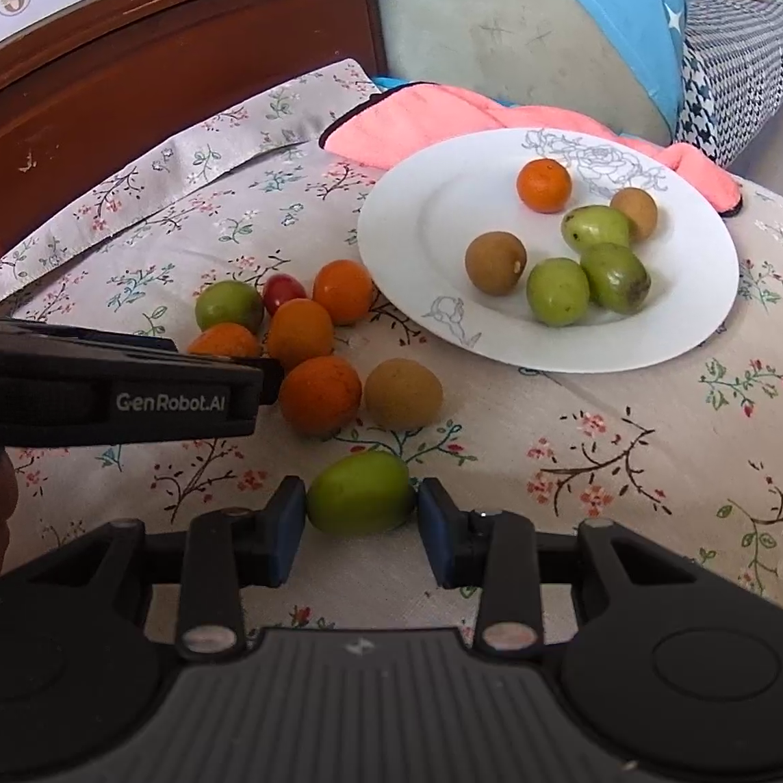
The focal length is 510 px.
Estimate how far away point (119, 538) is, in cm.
7.9
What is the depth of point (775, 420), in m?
0.165
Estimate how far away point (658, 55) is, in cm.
29.1
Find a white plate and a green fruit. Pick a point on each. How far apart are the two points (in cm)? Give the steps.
White plate: pixel (421, 230), depth ≈ 26.4 cm
Green fruit: pixel (358, 493), depth ≈ 13.4 cm
Gap in the image plane ≈ 11.2 cm
Depth gap = 26.4 - 13.4 = 13.0 cm
Distance = √(gap in the image plane² + depth gap²) = √(11.2² + 13.0²) = 17.2 cm
